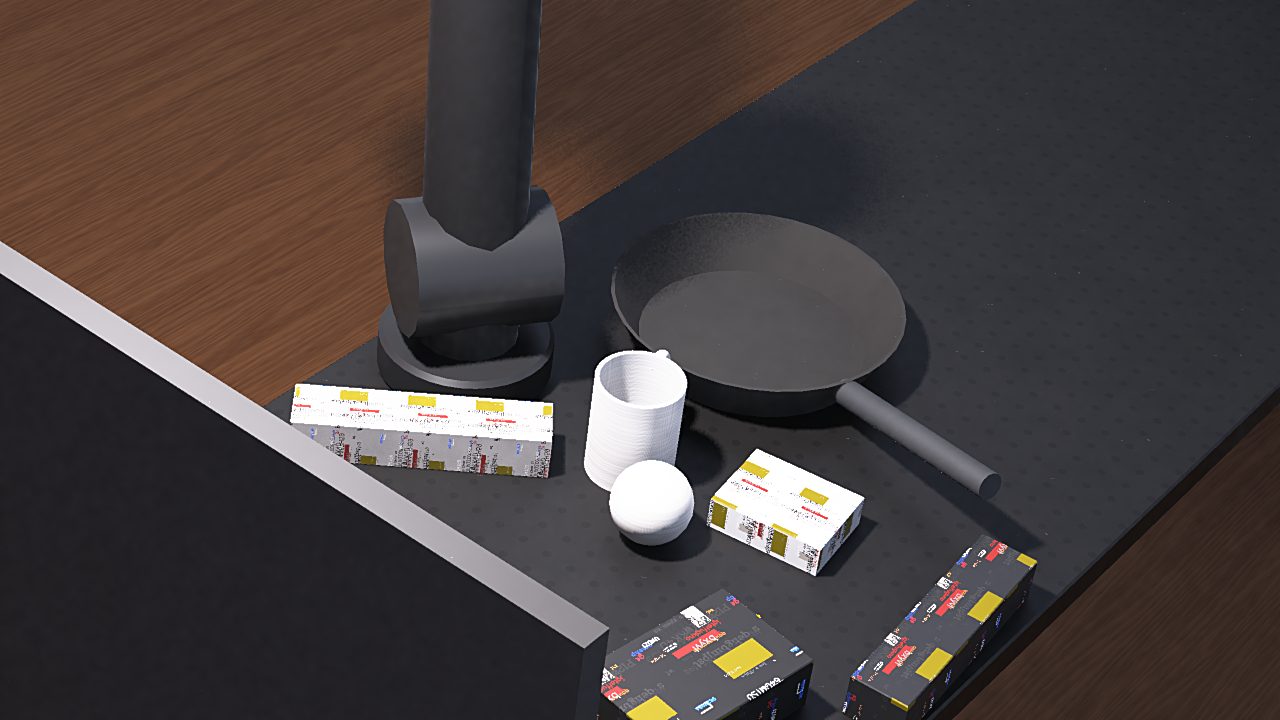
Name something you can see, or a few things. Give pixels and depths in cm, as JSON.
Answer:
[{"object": "pan", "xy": [775, 324], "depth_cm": 216.8}, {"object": "box", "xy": [427, 429], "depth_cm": 196.3}]

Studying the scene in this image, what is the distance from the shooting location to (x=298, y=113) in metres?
3.883

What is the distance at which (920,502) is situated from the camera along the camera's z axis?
201.6cm

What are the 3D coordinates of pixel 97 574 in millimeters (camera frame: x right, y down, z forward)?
(-319, 126, 1550)

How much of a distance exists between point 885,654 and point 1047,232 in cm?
62.1

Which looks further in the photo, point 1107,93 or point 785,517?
point 1107,93

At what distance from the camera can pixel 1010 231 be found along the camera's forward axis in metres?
2.321

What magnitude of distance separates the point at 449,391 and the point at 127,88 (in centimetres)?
201.0

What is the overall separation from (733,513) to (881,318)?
285 millimetres

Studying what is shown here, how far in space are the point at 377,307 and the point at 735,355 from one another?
147.1 cm

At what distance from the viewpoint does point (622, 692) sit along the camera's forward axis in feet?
5.769

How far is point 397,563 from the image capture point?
4.445 feet

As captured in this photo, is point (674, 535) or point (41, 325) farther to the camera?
point (674, 535)

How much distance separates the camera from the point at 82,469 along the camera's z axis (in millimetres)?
1509

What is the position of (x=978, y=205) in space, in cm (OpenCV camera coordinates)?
(30.1, -13.8, 234.8)

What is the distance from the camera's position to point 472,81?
1899 mm

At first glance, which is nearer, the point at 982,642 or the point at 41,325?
the point at 41,325

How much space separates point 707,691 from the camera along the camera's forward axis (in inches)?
69.60
